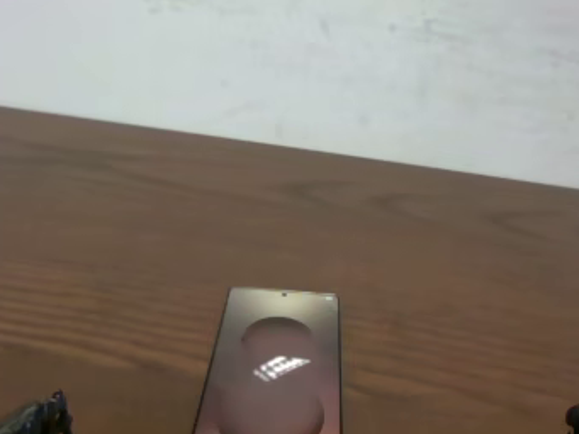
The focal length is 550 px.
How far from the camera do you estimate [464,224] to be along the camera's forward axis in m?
0.505

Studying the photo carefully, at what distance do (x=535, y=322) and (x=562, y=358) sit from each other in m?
0.036

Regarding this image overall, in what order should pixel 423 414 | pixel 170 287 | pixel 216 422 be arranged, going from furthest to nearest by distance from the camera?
pixel 170 287 → pixel 423 414 → pixel 216 422

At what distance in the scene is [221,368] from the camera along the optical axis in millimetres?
312

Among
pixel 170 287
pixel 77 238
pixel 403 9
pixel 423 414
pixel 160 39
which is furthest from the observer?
pixel 160 39

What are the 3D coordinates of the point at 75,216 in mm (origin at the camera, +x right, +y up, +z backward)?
(-168, 0, -452)

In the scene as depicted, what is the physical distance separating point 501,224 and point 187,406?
1.142 ft

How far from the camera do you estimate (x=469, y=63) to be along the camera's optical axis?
0.550 m

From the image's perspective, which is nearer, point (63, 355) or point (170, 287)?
point (63, 355)

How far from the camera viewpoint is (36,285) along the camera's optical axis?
0.372m

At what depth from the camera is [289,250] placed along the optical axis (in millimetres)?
438

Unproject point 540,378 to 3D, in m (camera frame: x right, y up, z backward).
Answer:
(0.161, -0.104, -0.336)

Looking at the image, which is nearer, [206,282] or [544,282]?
[206,282]

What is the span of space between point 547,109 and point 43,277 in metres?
0.499

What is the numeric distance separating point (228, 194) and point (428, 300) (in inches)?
8.26

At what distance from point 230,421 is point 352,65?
15.44 inches

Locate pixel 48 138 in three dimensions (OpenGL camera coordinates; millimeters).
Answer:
(-239, 78, -573)

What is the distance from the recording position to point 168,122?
0.610m

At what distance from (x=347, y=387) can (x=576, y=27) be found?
0.432 m

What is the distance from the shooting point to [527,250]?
47.6cm

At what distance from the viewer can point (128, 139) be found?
587 mm

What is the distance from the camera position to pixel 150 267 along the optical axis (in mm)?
403

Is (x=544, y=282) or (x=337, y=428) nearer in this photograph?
(x=337, y=428)
